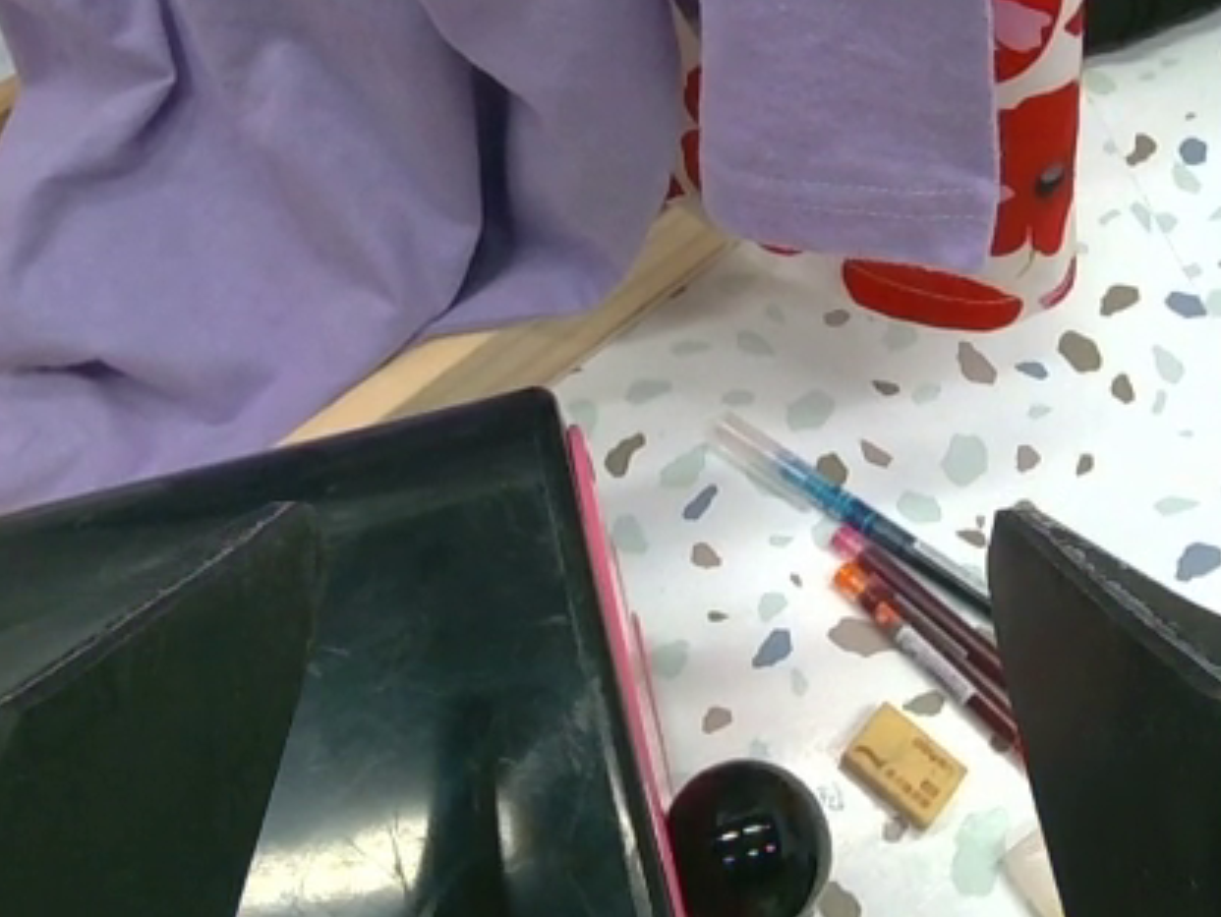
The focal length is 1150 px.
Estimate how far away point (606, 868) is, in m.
0.173
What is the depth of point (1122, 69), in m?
0.515
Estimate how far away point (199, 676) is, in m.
0.111
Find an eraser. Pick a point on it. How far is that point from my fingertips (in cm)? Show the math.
Where the fingertips would meet: pixel (654, 532), depth ≈ 14.8 cm
Eraser: pixel (901, 762), depth ≈ 34.5 cm
Forward = object depth − fingertip depth = 34.5 − 14.8 = 19.7 cm
Right of the fingertips ≈ 6.3 cm
Down from the fingertips ≈ 10.2 cm
Straight-line distance = √(forward² + right² + down²) = √(19.7² + 6.3² + 10.2²) = 23.1 cm
